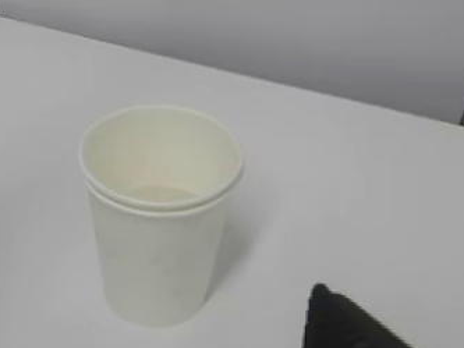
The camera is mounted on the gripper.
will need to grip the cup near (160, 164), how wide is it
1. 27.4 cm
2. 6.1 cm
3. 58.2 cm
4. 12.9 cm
2
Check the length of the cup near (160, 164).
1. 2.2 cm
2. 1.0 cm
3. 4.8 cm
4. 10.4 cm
4
